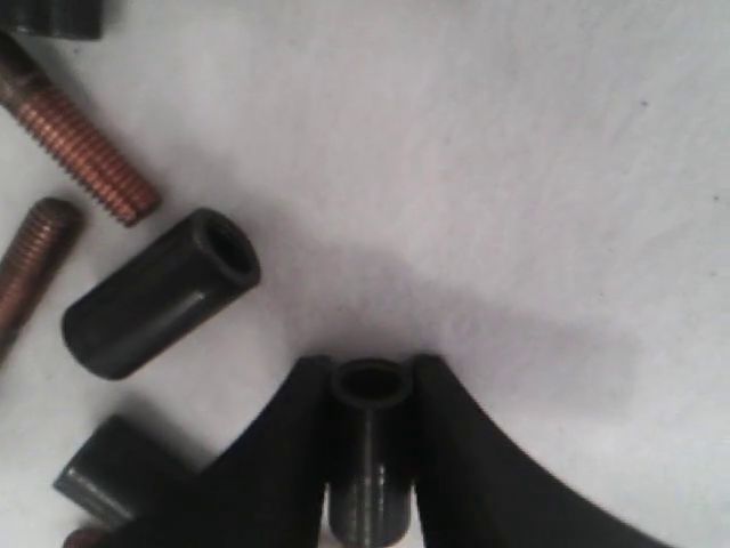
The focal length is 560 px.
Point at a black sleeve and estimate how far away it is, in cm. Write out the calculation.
Location: (372, 481)
Edges: (331, 453), (412, 453)
Apparent span = 412 - 331 = 81 px
Real span ≈ 1.5 cm
Distance = focal length × real span / apparent span = 560 × 1.5 / 81 = 10.4 cm
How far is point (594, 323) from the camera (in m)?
0.11
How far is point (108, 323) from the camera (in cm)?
10.1
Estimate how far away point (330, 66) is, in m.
0.10
